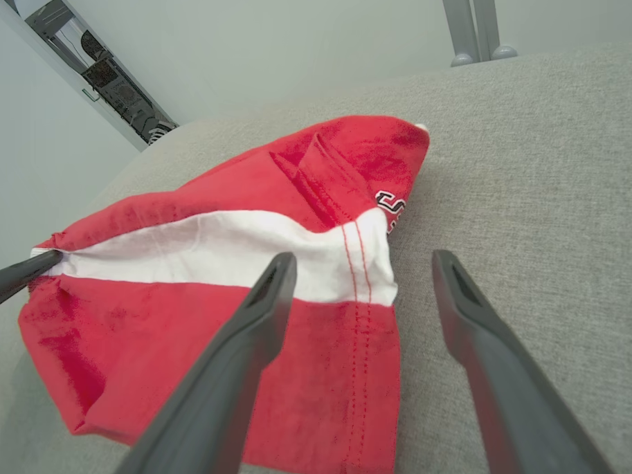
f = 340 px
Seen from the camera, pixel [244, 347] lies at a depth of 8 centimetres.
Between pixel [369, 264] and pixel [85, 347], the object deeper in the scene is pixel [85, 347].
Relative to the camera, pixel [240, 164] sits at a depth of 19 centimetres.
